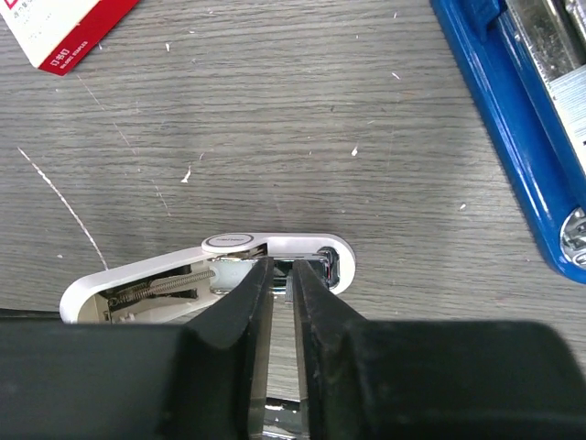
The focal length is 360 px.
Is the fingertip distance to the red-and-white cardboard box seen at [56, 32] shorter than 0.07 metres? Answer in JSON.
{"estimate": false}
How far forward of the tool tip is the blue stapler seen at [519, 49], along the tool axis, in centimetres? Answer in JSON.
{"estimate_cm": 2.9}
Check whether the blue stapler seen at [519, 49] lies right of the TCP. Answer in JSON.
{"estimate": true}
